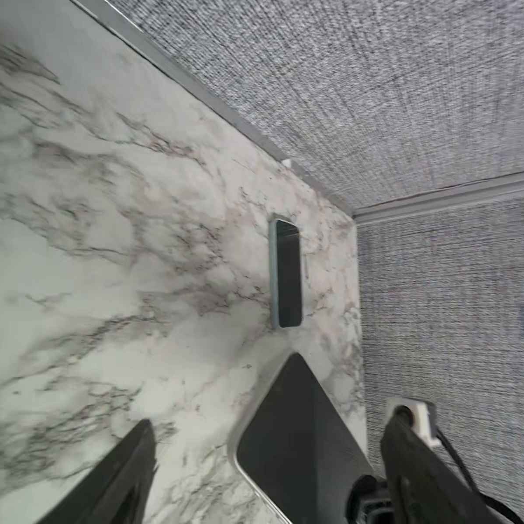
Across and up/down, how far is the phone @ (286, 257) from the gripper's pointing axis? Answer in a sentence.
It's 3.4 centimeters right and 9.3 centimeters down in the gripper's frame.

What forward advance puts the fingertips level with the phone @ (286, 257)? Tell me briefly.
33.3 centimeters or so.

